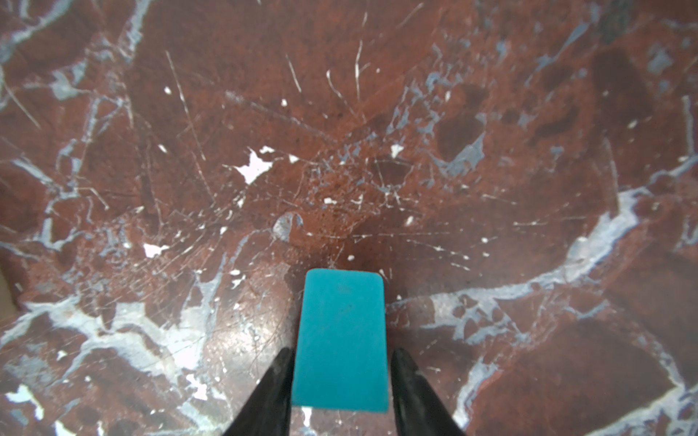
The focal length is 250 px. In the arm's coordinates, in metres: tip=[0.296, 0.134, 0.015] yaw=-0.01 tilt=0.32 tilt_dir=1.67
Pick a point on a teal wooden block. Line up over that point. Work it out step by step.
Teal wooden block: pixel (342, 340)
Spot straight below the gripper: (337, 360)
Gap right in the image ≈ 0.002 m
Gap up in the image ≈ 0.015 m
Image right, in the arm's axes = (cos(yaw), sin(yaw)) = (cos(-0.01), sin(-0.01)) = (1.000, -0.010)
Image up, in the arm's axes = (-sin(yaw), cos(yaw)) = (0.010, 1.000)
Move = gap right × image right + gap up × image up = 0.002 × (1.000, -0.010) + 0.015 × (0.010, 1.000) = (0.002, 0.015) m
Goal = tip + move = (0.296, 0.134) + (0.002, 0.015) = (0.298, 0.149) m
Length of the move = √(0.002² + 0.015²) = 0.015 m
Lined up already (within 0.02 m)? 0.015 < 0.02, so yes
